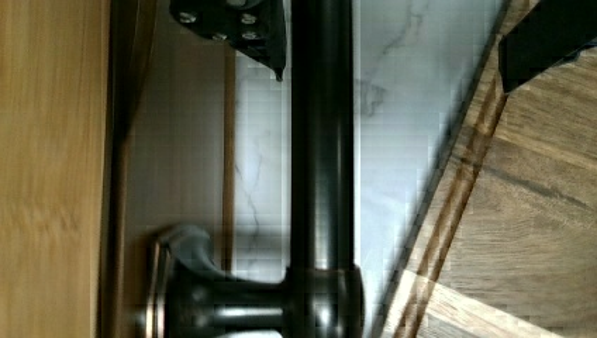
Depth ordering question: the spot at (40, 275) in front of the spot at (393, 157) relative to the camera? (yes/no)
yes
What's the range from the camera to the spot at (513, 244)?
about 7.9 inches
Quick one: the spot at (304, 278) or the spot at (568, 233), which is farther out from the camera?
the spot at (568, 233)
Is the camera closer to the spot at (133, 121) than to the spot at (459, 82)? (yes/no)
yes
